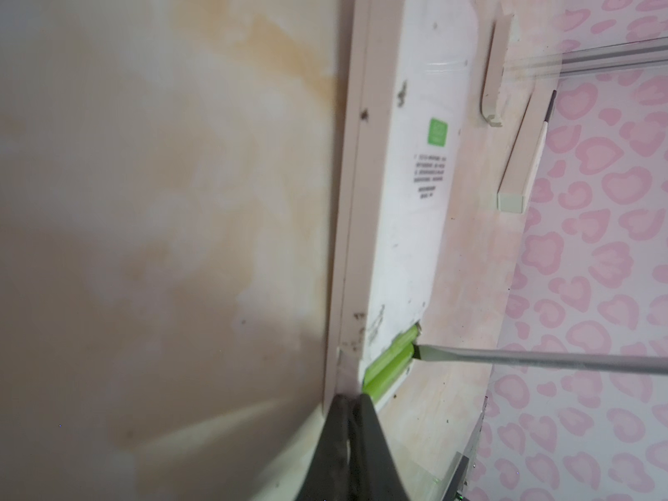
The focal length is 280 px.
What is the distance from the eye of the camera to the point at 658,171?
0.501 metres

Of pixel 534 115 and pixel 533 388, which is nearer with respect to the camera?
pixel 534 115

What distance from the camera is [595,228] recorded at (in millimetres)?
557

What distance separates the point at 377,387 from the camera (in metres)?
0.095

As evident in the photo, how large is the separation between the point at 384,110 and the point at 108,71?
51 millimetres

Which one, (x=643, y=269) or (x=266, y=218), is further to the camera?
(x=643, y=269)

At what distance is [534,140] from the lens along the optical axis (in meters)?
0.288

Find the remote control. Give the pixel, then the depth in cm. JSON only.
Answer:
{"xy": [414, 207], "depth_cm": 8.7}

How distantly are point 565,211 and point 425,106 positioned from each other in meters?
0.704

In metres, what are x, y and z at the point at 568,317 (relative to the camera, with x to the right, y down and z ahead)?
(0.512, 0.137, 0.582)

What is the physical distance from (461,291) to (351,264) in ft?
0.625

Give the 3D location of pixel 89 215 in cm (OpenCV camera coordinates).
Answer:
(-3.6, -0.5, 4.4)

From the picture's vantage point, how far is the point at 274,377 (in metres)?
0.080

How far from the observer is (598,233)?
55.3 centimetres

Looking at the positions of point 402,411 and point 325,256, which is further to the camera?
point 402,411

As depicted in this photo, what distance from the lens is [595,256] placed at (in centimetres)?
55.6

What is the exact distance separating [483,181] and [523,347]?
0.583m

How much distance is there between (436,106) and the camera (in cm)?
8.3
